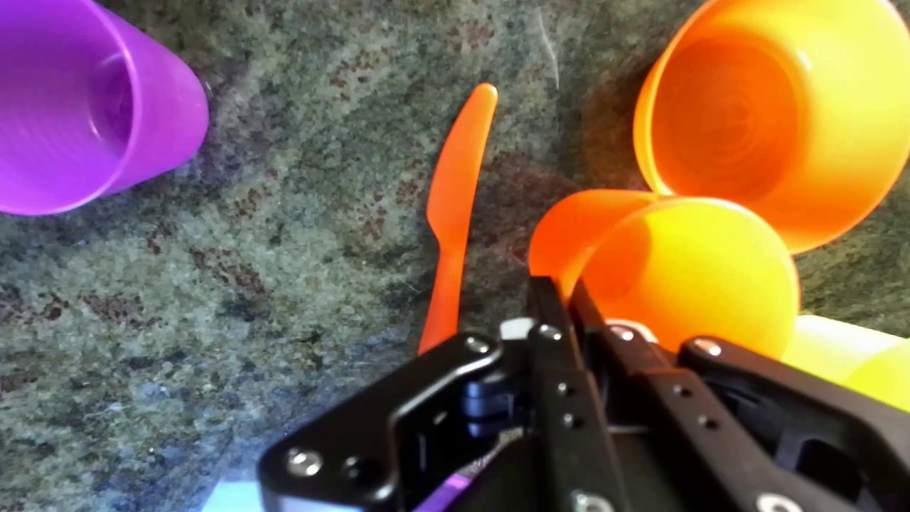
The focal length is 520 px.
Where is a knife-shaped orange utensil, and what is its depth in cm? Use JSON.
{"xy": [452, 207], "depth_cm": 26.3}
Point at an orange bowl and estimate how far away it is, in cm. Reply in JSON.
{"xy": [761, 118], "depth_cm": 26.5}
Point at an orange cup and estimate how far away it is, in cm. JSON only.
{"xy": [678, 263], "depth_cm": 22.3}
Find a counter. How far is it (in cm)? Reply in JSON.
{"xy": [305, 269], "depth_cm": 26.8}
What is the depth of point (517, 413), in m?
0.124
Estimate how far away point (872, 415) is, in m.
0.097
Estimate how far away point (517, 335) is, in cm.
13.7
